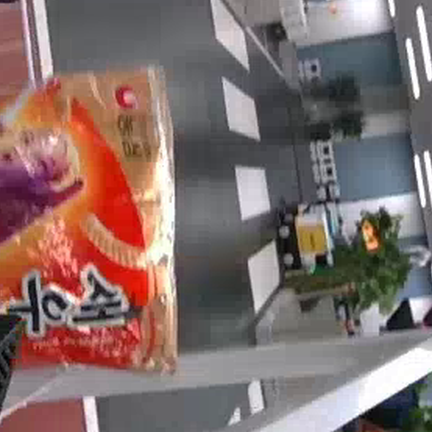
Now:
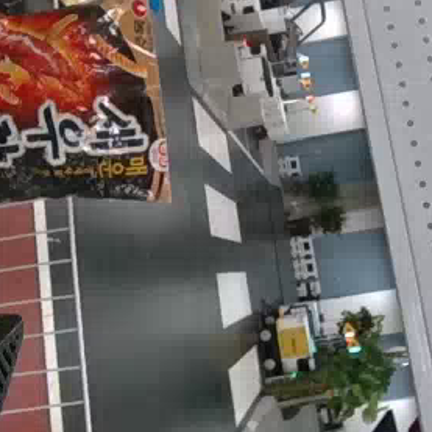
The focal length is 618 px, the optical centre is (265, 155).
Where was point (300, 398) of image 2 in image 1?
[318, 291]
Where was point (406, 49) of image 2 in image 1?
out of view
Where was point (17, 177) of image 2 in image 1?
out of view
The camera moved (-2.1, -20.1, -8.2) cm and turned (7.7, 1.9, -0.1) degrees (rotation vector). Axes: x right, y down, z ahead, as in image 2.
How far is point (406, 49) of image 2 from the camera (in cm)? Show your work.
Match in image 1: out of view, so can't triangulate
Depth by eye ≈ 47.7 cm
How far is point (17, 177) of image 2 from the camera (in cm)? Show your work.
Match in image 1: out of view, so can't triangulate
Depth by eye ≈ 43.8 cm
